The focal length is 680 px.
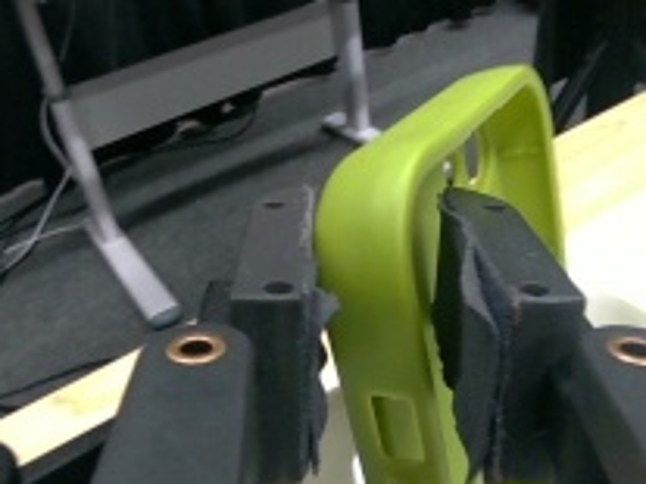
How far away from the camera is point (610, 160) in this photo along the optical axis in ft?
1.40

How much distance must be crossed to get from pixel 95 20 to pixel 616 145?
1.55 meters

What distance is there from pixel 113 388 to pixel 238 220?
139.1 centimetres

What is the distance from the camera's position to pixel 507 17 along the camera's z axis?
2644mm

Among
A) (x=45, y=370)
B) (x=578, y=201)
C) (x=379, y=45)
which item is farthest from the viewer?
(x=379, y=45)

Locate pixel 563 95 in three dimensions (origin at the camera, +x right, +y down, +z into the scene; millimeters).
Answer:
(538, -327, 1522)

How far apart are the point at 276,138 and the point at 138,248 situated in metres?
0.60

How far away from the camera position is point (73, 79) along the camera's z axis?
67.29 inches

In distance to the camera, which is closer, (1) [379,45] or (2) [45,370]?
(2) [45,370]

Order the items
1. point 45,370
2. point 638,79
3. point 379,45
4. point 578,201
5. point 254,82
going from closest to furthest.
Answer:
point 578,201 < point 45,370 < point 638,79 < point 254,82 < point 379,45

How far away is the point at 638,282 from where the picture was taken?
302 millimetres

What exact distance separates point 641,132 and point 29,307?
1.41 m

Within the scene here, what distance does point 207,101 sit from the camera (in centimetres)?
173.4

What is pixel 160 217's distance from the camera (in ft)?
5.74

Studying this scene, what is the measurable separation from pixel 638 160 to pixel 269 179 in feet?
4.80

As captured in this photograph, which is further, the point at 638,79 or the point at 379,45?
the point at 379,45

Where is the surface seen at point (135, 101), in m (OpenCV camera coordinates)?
(-0.440, -0.329, 1.619)

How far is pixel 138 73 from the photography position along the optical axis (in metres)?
1.60

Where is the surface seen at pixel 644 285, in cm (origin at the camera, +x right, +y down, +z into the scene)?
(14.4, 2.0, 29.9)

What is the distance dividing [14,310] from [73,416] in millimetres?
1371

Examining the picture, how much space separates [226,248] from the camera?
62.63 inches

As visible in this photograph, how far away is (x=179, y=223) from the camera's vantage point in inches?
67.59

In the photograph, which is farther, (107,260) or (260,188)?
(260,188)
